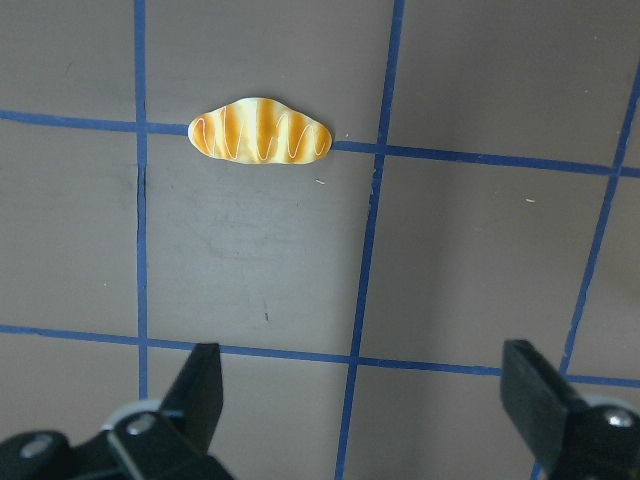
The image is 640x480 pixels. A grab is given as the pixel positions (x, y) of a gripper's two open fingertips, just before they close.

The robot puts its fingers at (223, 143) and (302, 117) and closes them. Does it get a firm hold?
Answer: No

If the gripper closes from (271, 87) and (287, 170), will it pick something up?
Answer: Yes

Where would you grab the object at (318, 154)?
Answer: [[260, 86], [264, 172]]

